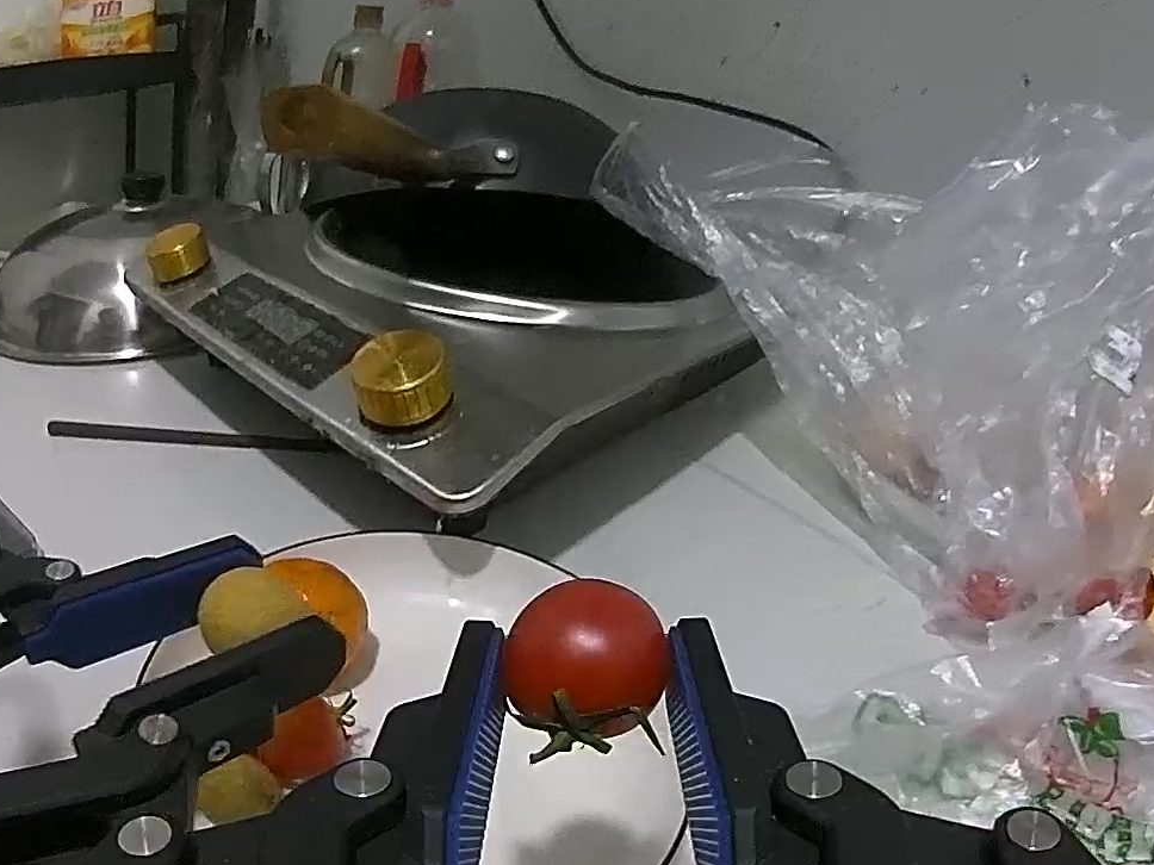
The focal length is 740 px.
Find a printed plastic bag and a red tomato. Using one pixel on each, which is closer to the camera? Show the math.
Printed plastic bag: at (967, 348), depth ≈ 31.3 cm
Red tomato: at (590, 638), depth ≈ 11.2 cm
Compare the depths: 11.2 < 31.3
Closer to the camera: red tomato
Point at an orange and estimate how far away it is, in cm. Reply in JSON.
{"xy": [326, 584], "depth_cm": 23.0}
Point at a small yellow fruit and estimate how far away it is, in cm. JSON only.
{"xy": [246, 601], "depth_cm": 14.2}
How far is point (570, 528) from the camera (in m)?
0.359
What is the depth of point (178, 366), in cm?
43.5
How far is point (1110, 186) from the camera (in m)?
0.276
